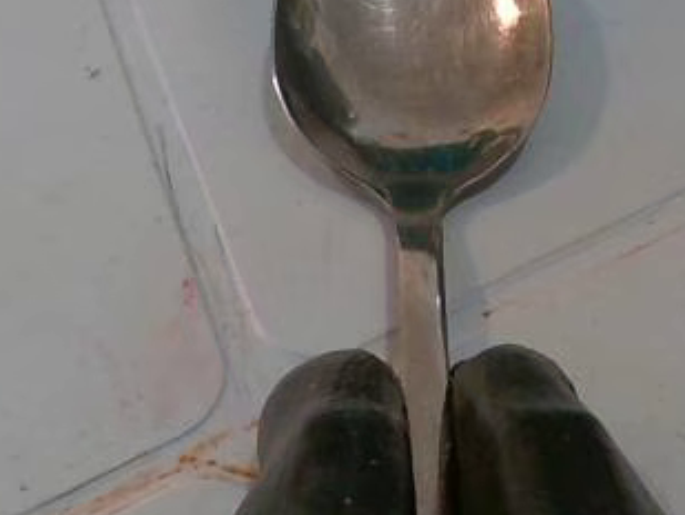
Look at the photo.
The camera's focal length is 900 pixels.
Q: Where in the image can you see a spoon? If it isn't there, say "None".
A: (415, 5)
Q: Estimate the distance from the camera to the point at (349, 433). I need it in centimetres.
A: 7.5
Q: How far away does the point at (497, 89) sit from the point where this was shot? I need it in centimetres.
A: 13.0
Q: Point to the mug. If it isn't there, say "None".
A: None
